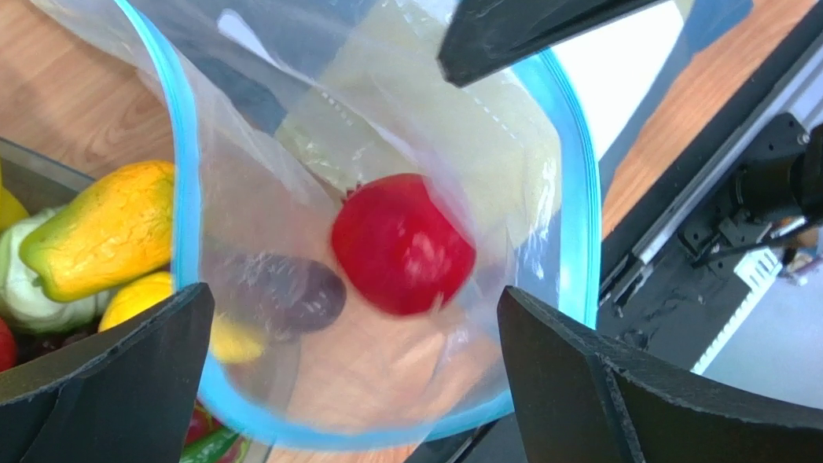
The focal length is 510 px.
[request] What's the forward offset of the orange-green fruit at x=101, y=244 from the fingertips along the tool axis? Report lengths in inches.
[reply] Approx. 3.7in.
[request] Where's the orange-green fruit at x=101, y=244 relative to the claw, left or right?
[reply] For the orange-green fruit at x=101, y=244, it's left.
